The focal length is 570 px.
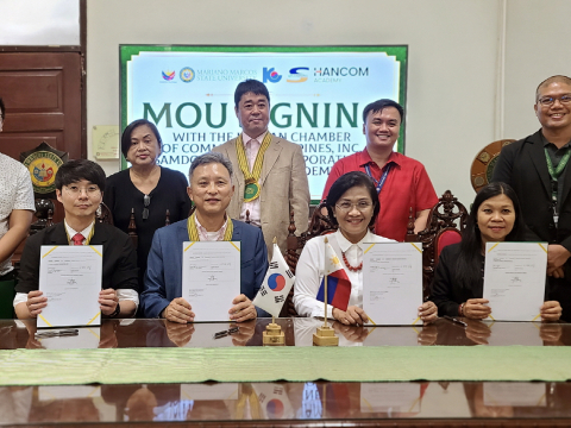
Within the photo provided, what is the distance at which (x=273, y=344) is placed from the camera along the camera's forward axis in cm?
176

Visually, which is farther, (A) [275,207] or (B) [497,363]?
(A) [275,207]

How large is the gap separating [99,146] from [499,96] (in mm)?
3119

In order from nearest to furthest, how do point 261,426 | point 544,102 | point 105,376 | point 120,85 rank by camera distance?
point 261,426 → point 105,376 → point 544,102 → point 120,85

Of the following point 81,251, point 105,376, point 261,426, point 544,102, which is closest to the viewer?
point 261,426

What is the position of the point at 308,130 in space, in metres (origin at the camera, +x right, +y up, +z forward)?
(0.18, 0.65, 4.44)

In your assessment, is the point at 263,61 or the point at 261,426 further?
the point at 263,61

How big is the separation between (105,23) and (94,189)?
2.59 m

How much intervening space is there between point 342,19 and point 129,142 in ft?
7.23

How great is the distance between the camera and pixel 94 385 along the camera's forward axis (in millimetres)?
1371

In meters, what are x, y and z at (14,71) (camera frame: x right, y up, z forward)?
(-2.05, 1.08, 4.28)

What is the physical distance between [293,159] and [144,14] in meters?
1.96

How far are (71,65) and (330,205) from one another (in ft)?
9.28

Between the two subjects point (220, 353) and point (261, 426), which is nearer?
point (261, 426)

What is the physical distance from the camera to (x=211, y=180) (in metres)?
2.25

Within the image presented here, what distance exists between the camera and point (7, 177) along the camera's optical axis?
2.65 m

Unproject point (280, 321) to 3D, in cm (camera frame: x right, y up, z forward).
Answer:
(-2, -40, 215)

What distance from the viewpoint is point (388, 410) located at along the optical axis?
1244mm

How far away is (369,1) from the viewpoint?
14.7 feet

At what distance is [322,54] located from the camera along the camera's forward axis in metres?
4.40

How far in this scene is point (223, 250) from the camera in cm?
205

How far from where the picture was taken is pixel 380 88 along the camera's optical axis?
14.5 feet

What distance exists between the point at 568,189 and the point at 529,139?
0.31 meters
